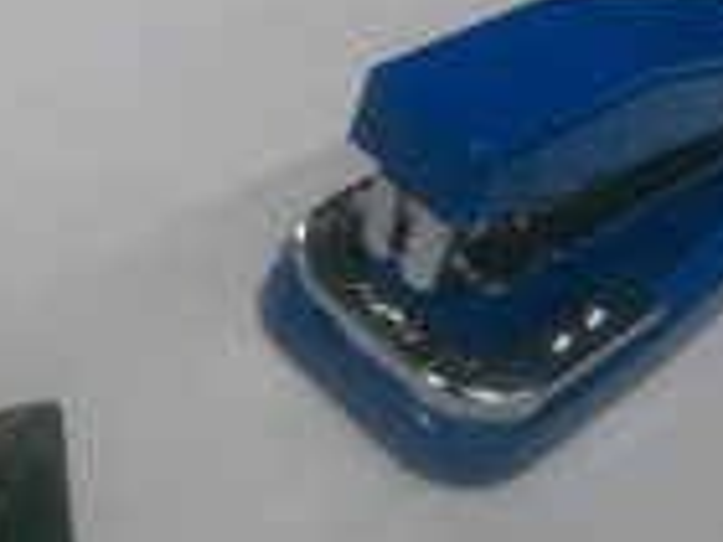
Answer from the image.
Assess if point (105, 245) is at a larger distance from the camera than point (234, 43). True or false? False
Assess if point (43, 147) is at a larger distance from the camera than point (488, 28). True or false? True
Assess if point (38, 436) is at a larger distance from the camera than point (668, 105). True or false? False
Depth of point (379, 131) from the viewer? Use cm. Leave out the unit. 15.9
